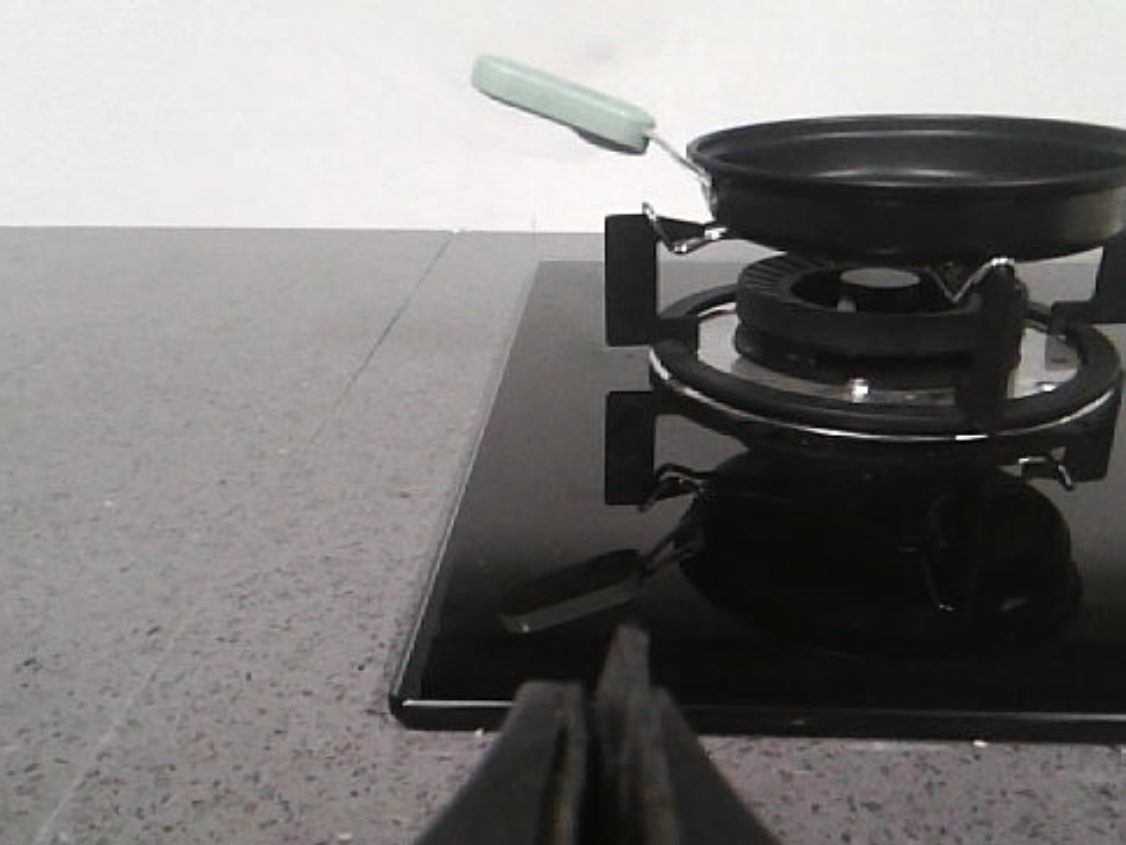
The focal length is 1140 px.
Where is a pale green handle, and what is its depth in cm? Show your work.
Location: (613, 122)
Edge pixels: (473, 66), (648, 136)
Size in pixels = sqrt((648 - 473)**2 + (136 - 66)**2) = 188 px
Actual size ~ 6.3 cm
Depth = focal length * actual size / size in pixels = 1140 * 6.3 / 188 = 38.2 cm
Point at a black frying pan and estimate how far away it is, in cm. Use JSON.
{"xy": [850, 187], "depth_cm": 34.7}
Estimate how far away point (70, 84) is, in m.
0.670
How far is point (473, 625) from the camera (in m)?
0.285
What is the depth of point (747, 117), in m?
0.676
